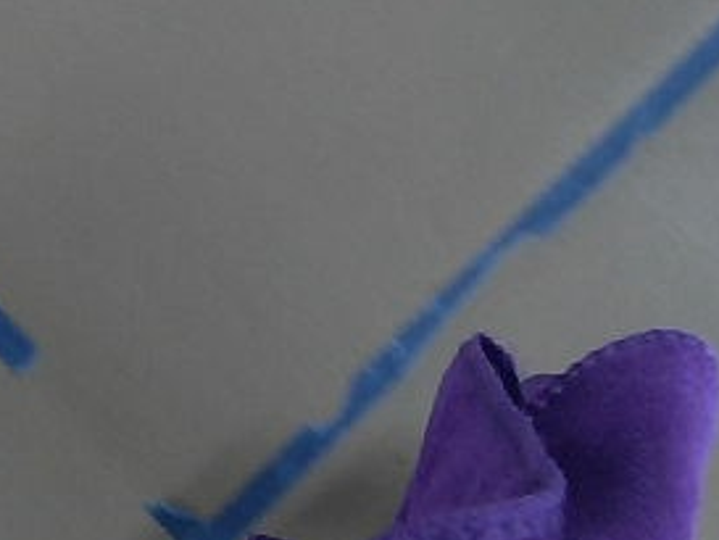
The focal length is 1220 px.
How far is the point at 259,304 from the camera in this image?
1.158ft

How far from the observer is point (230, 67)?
36.3 centimetres

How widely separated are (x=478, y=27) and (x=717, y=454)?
144 mm

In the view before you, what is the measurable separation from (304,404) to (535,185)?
0.308ft

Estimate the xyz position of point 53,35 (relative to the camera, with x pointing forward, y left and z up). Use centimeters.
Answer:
(36.1, 8.9, 6.8)

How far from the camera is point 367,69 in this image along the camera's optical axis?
1.197 feet

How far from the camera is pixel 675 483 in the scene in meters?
0.234

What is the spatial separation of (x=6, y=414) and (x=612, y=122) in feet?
0.644

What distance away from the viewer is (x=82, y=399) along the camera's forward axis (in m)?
0.346

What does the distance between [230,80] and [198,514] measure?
127mm

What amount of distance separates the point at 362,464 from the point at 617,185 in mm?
112

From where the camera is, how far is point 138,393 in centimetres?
34.7

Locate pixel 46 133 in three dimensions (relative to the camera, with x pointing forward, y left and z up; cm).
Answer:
(35.7, 9.1, 3.9)

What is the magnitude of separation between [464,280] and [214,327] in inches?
2.92

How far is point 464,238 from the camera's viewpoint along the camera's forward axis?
0.359 metres

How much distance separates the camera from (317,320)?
1.159 feet

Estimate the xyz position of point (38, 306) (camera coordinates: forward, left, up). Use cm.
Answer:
(34.9, 9.2, -1.1)

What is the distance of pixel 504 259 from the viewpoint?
0.359 meters
